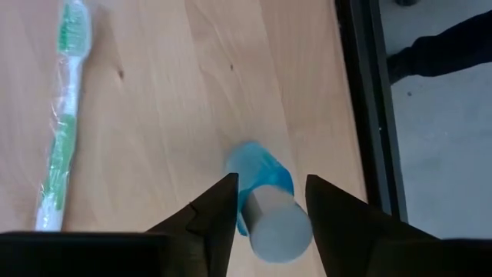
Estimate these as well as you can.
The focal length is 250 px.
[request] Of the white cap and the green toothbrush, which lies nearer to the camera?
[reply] The white cap.
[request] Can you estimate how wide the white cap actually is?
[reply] About 0.020 metres.
